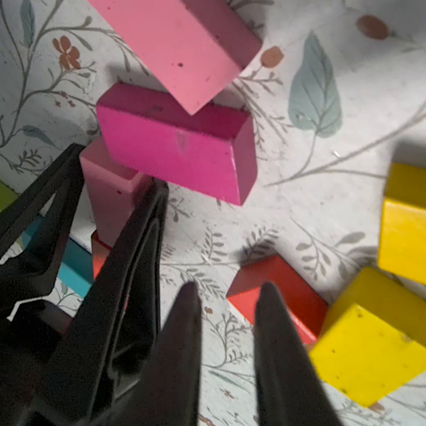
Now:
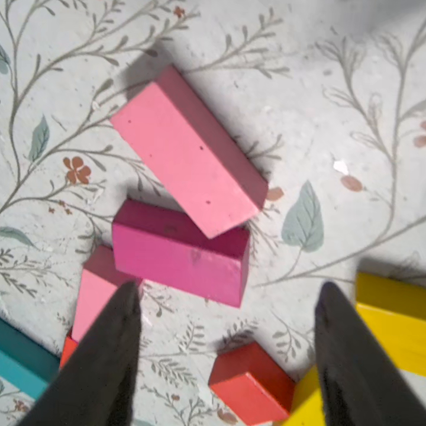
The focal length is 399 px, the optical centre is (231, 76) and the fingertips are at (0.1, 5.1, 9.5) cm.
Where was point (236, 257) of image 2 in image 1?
[227, 140]
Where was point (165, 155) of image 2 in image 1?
[124, 7]
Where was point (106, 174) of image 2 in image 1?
[93, 54]
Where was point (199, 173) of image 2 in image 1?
[164, 26]
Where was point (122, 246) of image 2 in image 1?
[110, 131]
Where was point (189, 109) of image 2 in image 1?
out of view
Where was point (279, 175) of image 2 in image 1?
[274, 28]
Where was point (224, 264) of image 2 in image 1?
[216, 149]
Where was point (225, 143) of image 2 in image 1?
out of view
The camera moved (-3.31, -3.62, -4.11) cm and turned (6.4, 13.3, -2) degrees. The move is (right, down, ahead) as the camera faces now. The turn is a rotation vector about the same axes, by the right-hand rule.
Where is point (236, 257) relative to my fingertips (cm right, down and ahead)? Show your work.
Same point in image 1: (227, 140)
Lens distortion: small
Corrected for the turn = (227, 140) rotated by (-6.4, -13.3, 2) degrees = (128, 188)
Parallax in x = 128 - 236 = -108 px
Pixels from centre = 128 - 231 = -103 px
Depth = (focal length × move right - pixels from centre × move ahead) / parallax = (399 × (-3.31) - (-103) × (-4.11)) / (-108) = (-1320.69 - 423.33) / (-108) = -1744.02 / (-108) = 16.1 cm
Right of the camera ≈ 0.2 cm
Down from the camera ≈ 6.8 cm
Offset = (right, down, depth) - fingertips = (0.2, 6.8, 16.1) - (0.1, 5.1, 9.5) = (0.1, 1.7, 6.6) cm
Between the fingers? no
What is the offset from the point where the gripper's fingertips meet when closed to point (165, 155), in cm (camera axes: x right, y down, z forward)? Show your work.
Same point in image 1: (124, 7)
Lens distortion: small
Corrected for the turn = (124, 7) rotated by (-6.4, -13.3, 2) degrees = (20, 42)
Parallax in x = 20 - 165 = -145 px
Pixels from centre = 20 - 231 = -211 px
Depth = (focal length × move right - pixels from centre × move ahead) / parallax = (399 × (-3.31) - (-211) × (-4.11)) / (-145) = (-1320.69 - 867.21) / (-145) = -2187.9 / (-145) = 15.1 cm
Right of the camera ≈ -2.5 cm
Down from the camera ≈ 2.8 cm
Offset = (right, down, depth) - fingertips = (-2.5, 2.8, 15.1) - (0.1, 5.1, 9.5) = (-2.6, -2.3, 5.6) cm
Between the fingers? no
